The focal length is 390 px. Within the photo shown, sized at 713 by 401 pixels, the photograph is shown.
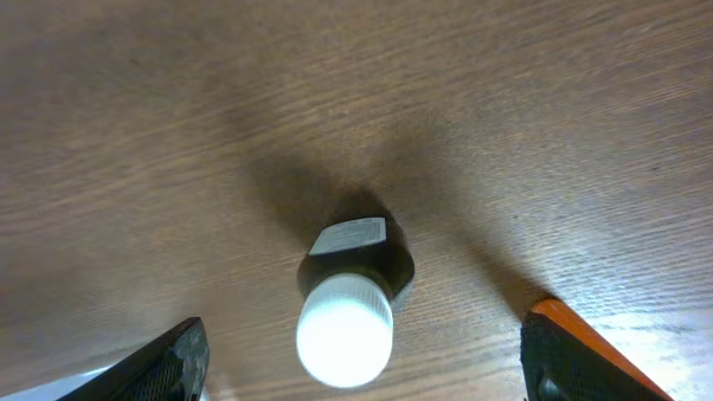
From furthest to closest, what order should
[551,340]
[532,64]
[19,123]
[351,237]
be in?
[19,123], [532,64], [351,237], [551,340]

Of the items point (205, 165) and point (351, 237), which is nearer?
point (351, 237)

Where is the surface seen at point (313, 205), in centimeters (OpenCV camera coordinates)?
(-2.6, 0.3, 22.5)

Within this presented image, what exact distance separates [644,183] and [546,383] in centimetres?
18.4

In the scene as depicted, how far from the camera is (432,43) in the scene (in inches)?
8.16

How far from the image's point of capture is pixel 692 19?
19.9 centimetres

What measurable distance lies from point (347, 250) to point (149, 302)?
0.516 feet

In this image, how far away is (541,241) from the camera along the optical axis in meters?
0.222

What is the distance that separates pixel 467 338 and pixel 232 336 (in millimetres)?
146

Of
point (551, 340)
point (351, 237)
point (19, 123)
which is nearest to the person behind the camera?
point (551, 340)

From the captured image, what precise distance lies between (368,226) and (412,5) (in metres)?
0.120

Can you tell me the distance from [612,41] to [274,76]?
7.15 inches

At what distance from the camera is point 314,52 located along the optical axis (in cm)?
21.0

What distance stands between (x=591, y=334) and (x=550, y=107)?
0.119 m

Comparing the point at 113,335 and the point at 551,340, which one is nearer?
the point at 551,340

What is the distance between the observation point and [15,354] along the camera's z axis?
25.4 cm

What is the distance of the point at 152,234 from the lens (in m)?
0.234

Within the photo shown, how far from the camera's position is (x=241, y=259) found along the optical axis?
23.3 centimetres

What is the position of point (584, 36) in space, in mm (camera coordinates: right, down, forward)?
(120, -87, 203)

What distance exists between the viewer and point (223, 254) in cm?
23.3

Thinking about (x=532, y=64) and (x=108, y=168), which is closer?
(x=532, y=64)

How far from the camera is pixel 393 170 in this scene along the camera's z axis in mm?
219

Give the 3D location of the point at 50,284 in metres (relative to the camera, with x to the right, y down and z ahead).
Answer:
(-0.199, 0.055, 0.243)
